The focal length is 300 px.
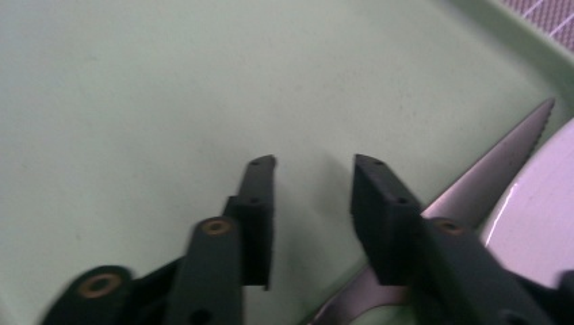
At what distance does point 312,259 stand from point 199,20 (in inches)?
4.89

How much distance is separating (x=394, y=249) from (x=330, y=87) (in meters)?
0.08

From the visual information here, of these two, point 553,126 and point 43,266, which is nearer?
point 553,126

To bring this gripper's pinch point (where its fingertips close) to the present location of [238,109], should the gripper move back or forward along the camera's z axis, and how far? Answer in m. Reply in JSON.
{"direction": "forward", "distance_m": 0.024}

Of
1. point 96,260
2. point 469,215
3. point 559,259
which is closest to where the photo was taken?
point 559,259

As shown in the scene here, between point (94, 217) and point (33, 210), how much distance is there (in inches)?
1.44

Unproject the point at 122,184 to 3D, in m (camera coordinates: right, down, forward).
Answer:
(-0.080, 0.011, 0.143)

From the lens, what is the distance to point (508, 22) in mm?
112

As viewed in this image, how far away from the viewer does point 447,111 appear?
12.0 cm

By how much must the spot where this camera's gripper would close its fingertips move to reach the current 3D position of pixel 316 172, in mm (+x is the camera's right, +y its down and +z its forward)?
(4, -2, 14)

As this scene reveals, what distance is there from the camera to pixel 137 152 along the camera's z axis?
0.469ft

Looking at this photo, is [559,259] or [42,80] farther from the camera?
[42,80]

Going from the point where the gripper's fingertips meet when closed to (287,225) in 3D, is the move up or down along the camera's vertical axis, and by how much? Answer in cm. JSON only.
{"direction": "down", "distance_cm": 2.1}

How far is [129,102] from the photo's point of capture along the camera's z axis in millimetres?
147

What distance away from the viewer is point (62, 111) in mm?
153

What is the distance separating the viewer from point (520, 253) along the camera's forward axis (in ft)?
0.28

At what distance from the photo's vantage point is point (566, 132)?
0.276 feet

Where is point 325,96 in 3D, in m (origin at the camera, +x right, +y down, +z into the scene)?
(0.017, -0.029, 0.130)

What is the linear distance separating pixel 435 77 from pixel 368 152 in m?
0.04

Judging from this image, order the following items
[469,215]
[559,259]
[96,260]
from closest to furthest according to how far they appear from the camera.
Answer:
[559,259] < [469,215] < [96,260]

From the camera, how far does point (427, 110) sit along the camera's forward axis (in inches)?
4.79

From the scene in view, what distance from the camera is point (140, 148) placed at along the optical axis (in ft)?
0.47

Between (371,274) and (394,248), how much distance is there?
1.91 inches

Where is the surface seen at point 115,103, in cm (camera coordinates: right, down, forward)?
(-8.6, -3.0, 14.8)

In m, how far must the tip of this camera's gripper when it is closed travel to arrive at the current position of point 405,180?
0.04

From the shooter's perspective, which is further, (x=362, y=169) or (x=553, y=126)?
(x=553, y=126)

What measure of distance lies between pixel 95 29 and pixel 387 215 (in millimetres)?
173
